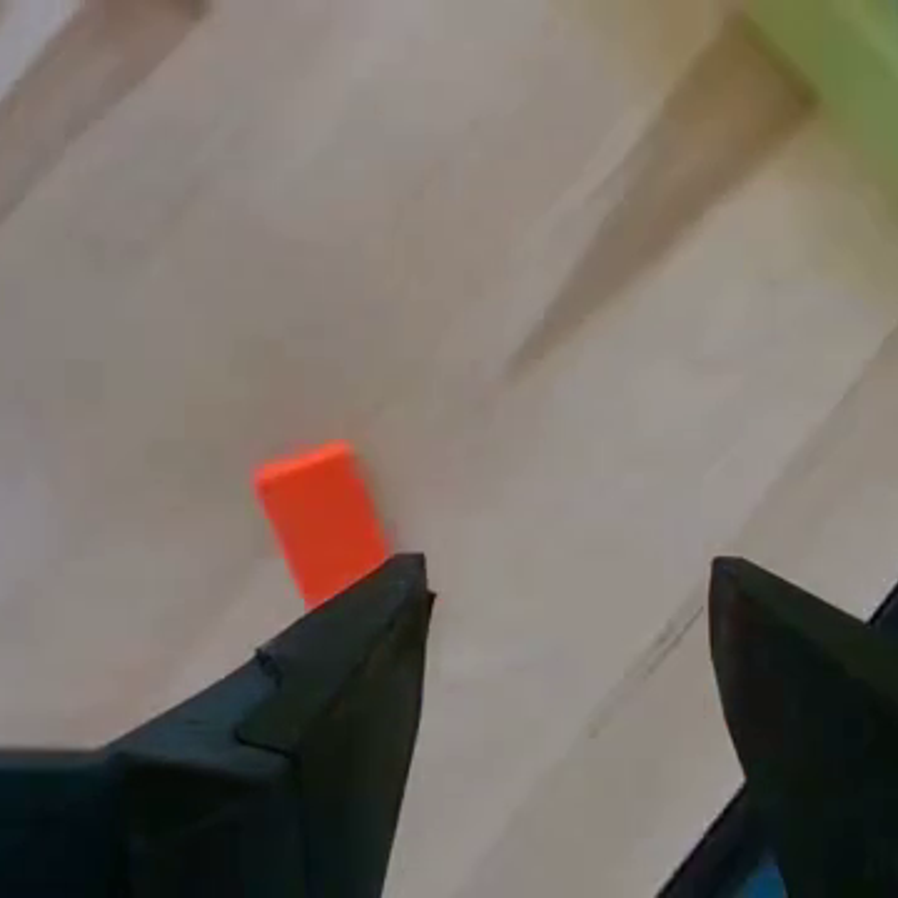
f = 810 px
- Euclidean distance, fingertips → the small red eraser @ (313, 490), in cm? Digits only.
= 7.3
